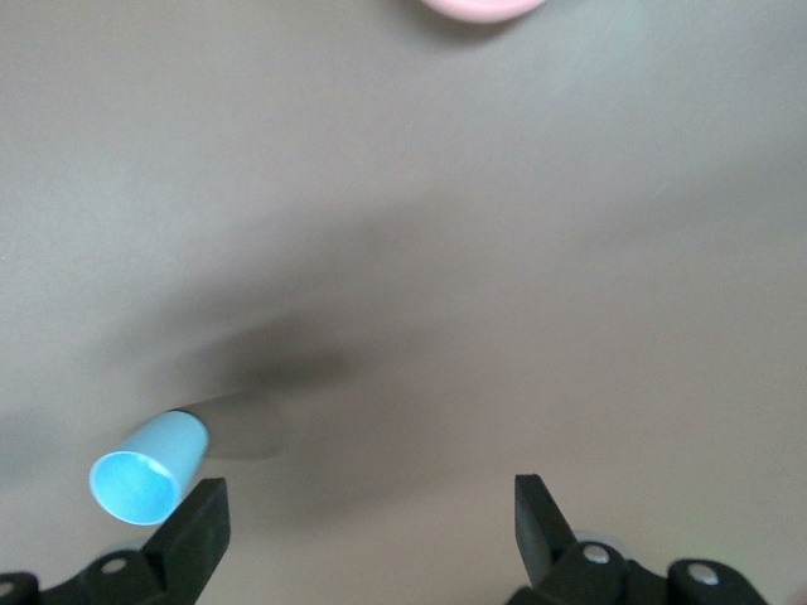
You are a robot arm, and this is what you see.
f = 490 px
Question: Determine, in the wrist camera frame, whether the TCP must shift up or down to point straight at the blue cup at (139,482).
Answer: down

Question: By how much, and which way, is the blue cup at (139,482) off to the side of the gripper (centimeters)?
Answer: left 21.5 centimeters

Question: Along the line the hand is pointing, how far ahead of the fingertips does the blue cup at (139,482) lie (centimeters)?
Answer: roughly 23.9 centimeters

